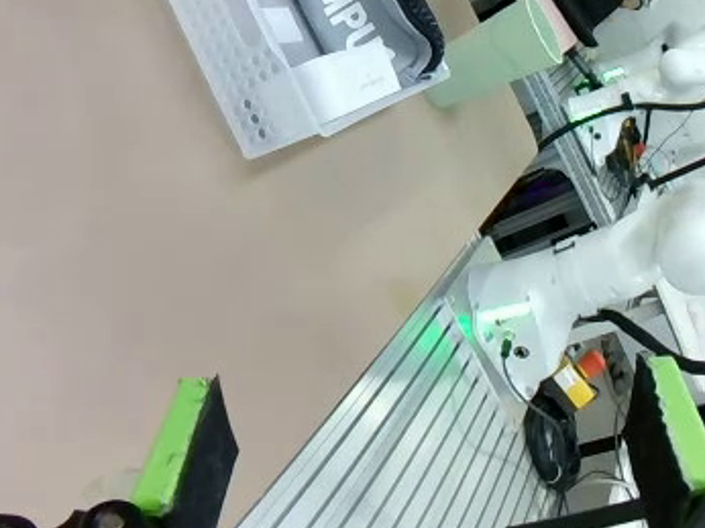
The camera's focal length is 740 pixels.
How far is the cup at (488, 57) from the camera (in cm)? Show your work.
Real size ≈ 7.2 cm
Endpoints: (476, 27), (500, 86)
Apparent size = √((500 - 476)² + (86 - 27)²) = 64 px
Distance = focal length · real size / apparent size = 740 · 7.2 / 64 = 83.2 cm
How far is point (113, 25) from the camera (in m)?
0.477
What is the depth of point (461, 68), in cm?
84.5
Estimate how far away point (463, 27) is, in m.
1.081
